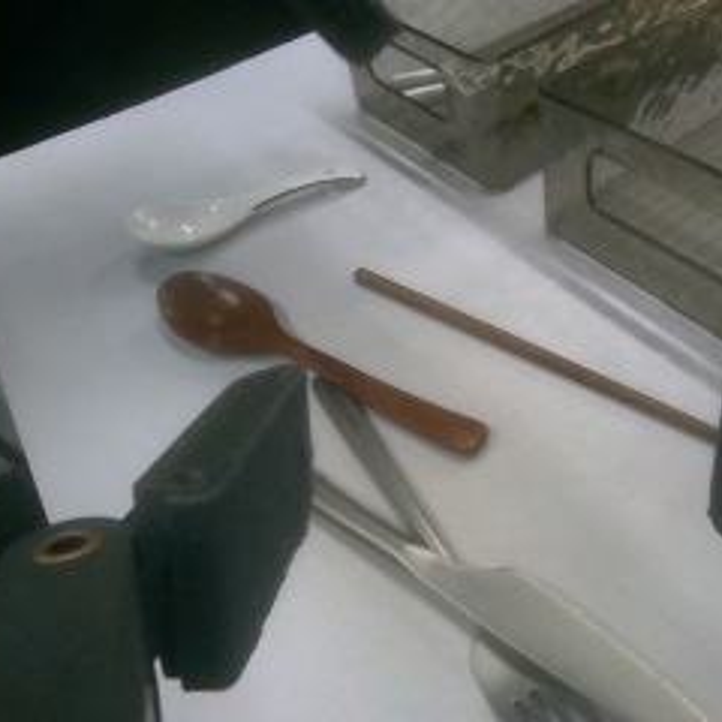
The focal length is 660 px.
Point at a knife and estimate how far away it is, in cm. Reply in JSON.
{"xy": [509, 606], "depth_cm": 20.5}
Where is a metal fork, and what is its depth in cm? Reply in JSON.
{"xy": [546, 693], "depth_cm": 19.2}
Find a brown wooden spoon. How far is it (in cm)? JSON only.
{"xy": [218, 311], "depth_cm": 29.9}
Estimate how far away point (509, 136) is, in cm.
34.2
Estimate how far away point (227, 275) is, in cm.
34.5
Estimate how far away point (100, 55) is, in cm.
108.2
